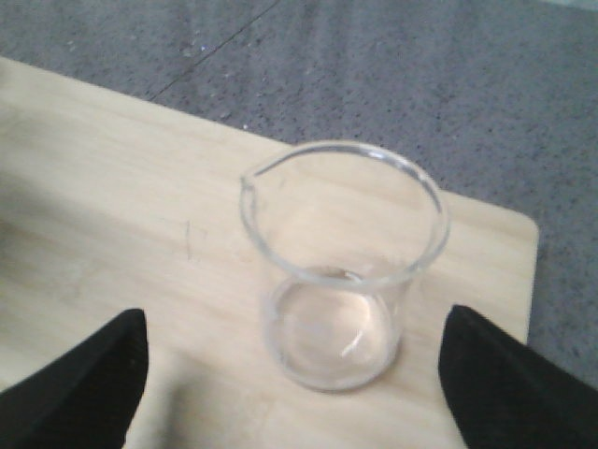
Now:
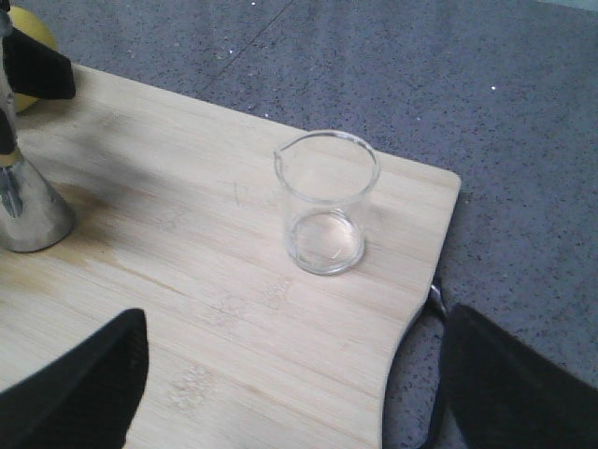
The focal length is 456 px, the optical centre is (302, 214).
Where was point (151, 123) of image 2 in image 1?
[74, 130]
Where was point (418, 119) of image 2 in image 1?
[454, 138]
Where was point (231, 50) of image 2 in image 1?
[203, 47]
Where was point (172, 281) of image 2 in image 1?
hidden
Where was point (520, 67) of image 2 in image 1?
[576, 79]
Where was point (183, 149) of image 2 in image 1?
[115, 168]
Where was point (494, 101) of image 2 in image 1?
[553, 118]
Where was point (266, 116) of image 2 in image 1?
[245, 128]
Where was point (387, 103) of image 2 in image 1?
[409, 116]
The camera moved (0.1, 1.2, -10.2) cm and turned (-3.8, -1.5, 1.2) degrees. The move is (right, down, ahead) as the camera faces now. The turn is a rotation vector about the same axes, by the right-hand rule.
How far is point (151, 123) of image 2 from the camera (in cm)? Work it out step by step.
Same point in image 1: (74, 130)
Lens distortion: small
Without the rotation = (74, 130) rotated by (3.8, 1.5, -1.2) degrees = (84, 104)
Parallax in x = 84 − 151 = -67 px
Pixels from centre = 84 − 302 = -218 px
Depth = (focal length × move right − pixels from centre × move ahead) / parallax = (456 × 0.1 − (-218) × (-10.2)) / (-67) = (45.6 − 2223.6) / (-67) = -2178 / (-67) = 32.5 cm
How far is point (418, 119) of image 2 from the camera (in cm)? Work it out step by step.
Same point in image 1: (454, 138)
Lens distortion: small
Without the rotation = (454, 138) rotated by (3.8, 1.5, -1.2) degrees = (468, 102)
Parallax in x = 468 − 418 = 50 px
Pixels from centre = 468 − 302 = 166 px
Depth = (focal length × move right − pixels from centre × move ahead) / parallax = (456 × 0.1 − 166 × (-10.2)) / 50 = (45.6 − (-1693.2)) / 50 = 1738.8 / 50 = 34.8 cm
